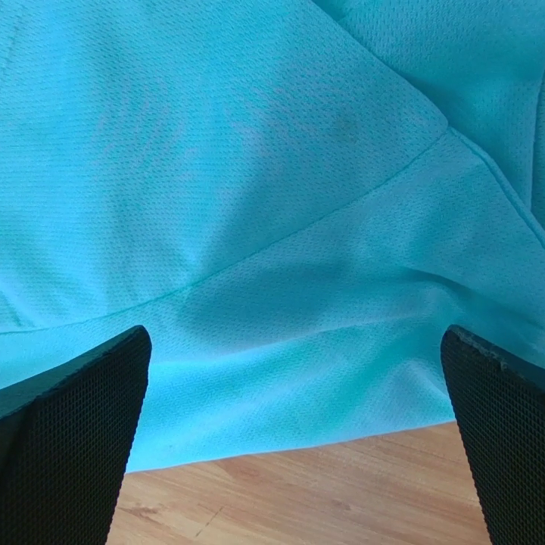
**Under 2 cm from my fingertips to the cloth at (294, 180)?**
no

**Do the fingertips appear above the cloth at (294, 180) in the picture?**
no

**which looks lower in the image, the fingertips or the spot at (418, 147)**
the fingertips

